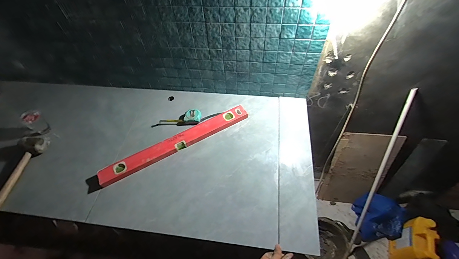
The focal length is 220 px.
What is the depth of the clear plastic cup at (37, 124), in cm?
87.1
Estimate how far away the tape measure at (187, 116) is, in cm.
89.1
